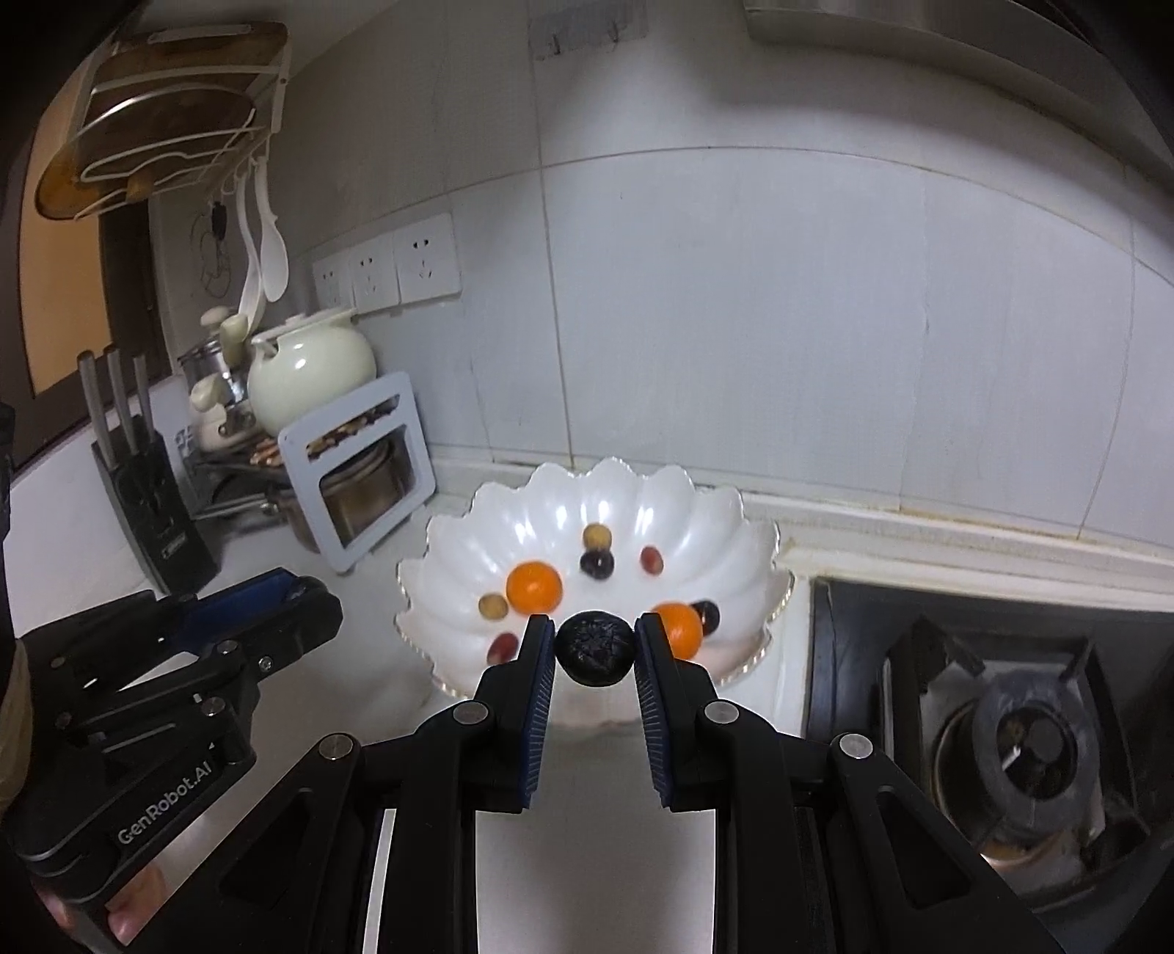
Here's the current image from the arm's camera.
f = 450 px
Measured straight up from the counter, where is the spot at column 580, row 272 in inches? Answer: approx. 9.8 in
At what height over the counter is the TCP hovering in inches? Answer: approx. 6.5 in
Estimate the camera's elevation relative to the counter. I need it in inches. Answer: approx. 10.4 in
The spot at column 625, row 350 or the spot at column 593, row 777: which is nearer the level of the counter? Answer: the spot at column 593, row 777
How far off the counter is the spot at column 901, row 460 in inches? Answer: approx. 3.8 in
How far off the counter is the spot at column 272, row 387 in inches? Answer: approx. 8.0 in
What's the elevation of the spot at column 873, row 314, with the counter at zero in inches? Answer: approx. 8.8 in
